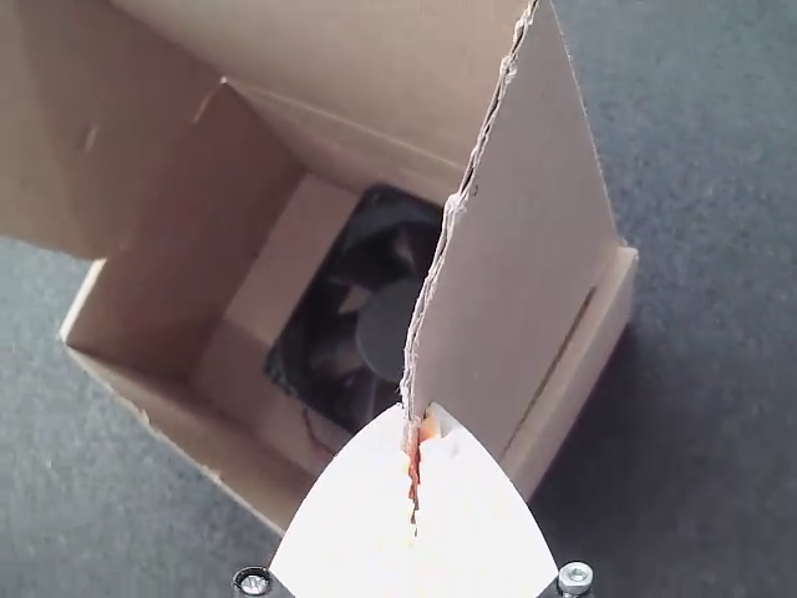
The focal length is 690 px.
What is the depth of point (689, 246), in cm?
27.0
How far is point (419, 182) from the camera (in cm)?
24.6
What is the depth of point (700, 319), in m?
0.261
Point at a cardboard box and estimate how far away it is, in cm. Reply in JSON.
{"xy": [208, 187], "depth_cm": 27.4}
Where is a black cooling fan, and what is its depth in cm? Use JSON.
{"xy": [336, 358], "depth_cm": 27.3}
